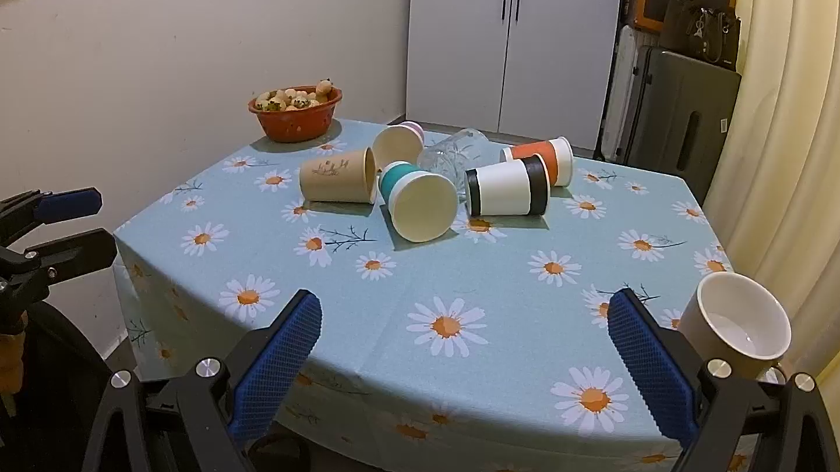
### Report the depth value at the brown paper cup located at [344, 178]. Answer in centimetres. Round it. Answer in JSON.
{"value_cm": 40}

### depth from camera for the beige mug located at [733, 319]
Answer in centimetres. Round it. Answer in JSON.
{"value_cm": 23}

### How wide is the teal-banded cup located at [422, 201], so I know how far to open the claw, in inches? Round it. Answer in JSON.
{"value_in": 3}

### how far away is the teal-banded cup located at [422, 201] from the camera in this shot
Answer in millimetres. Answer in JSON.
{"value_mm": 364}

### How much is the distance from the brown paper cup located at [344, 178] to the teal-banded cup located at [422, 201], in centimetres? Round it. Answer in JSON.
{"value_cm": 11}

